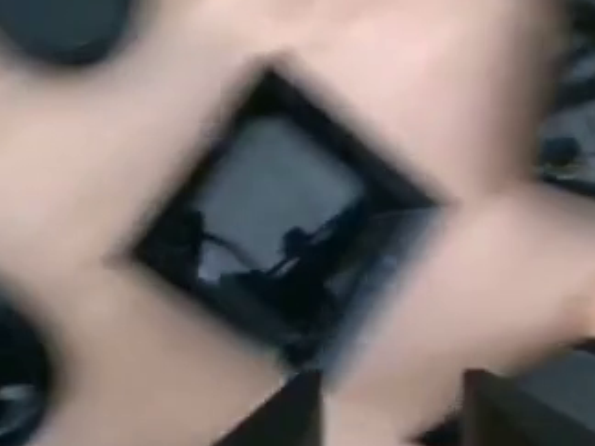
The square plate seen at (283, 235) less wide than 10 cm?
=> Yes
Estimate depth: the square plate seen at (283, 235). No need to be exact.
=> The square plate seen at (283, 235) sits about 16 cm away.
